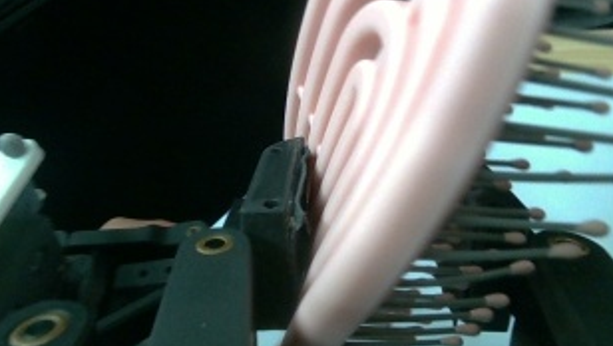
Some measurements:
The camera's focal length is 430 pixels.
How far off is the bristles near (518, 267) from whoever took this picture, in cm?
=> 7.0 centimeters
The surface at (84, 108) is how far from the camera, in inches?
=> 39.2 inches
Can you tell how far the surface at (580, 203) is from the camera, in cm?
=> 28.0 centimeters
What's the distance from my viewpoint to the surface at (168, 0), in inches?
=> 39.9 inches
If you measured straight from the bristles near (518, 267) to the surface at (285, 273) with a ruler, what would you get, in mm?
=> 39 millimeters
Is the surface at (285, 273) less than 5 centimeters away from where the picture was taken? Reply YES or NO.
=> NO
